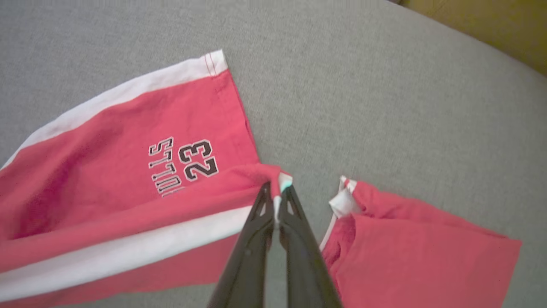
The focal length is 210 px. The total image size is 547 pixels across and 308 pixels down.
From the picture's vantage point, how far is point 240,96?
0.209m

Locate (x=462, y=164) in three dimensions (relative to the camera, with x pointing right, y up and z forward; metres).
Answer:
(0.200, 0.008, 0.219)

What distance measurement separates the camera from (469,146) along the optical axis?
0.723ft

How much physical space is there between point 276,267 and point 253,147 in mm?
115

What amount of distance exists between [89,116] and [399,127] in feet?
1.011

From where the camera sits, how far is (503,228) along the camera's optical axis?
220mm

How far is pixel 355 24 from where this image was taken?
223 millimetres

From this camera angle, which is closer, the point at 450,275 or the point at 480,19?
the point at 450,275

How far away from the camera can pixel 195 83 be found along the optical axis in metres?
0.206

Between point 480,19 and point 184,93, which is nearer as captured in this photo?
point 184,93

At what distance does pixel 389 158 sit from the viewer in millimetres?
213

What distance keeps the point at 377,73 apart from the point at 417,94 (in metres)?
0.048

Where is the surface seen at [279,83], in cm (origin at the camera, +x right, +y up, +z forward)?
(0.5, 8.8, 21.1)

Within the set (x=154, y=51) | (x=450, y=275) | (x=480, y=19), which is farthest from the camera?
(x=480, y=19)

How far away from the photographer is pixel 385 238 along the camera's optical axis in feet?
0.546

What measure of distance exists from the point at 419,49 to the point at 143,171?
0.313 metres

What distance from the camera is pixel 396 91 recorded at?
0.218m

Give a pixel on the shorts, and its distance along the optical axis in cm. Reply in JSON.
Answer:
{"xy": [410, 247], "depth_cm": 17.2}
